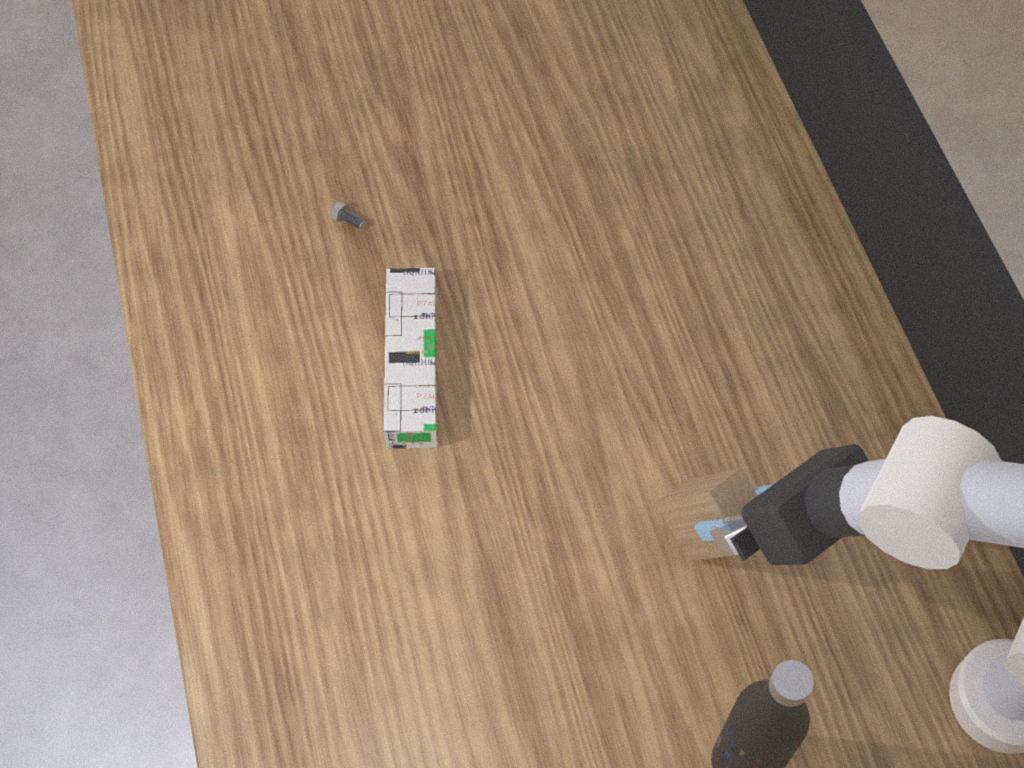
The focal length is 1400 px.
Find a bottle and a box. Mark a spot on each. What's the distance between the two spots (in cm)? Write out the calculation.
Bottle: at (767, 721), depth: about 106.6 cm
Box: at (410, 359), depth: about 138.0 cm
Difference in the image plane: about 40.8 cm
Depth difference = 138.0 - 106.6 = 31.4 cm
Total distance = sqrt(difference in the image plane^2 + depth difference^2) = sqrt(40.8^2 + 31.4^2) = 51.5 cm
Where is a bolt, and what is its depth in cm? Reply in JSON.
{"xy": [347, 216], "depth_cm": 149.4}
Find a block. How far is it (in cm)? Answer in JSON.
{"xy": [704, 507], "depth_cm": 123.5}
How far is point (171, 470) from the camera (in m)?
1.359
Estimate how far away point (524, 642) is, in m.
1.275
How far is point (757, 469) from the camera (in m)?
1.364
